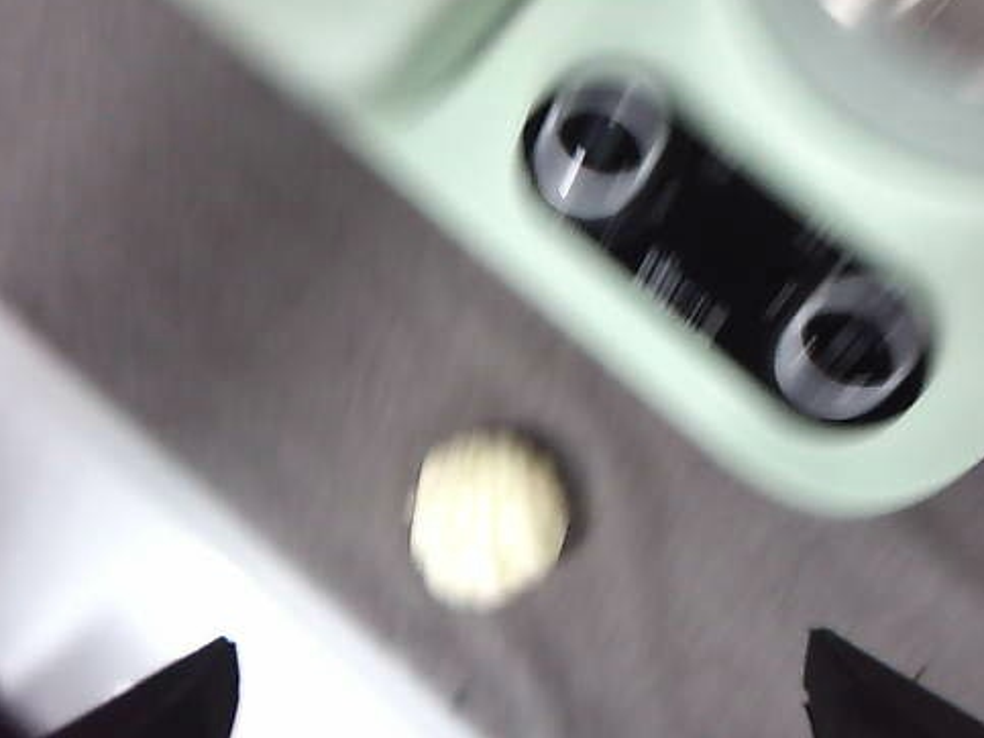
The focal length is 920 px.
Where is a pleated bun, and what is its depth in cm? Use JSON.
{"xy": [487, 518], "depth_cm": 30.0}
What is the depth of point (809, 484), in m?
0.257
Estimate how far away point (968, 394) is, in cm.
24.8
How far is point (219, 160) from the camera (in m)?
0.336
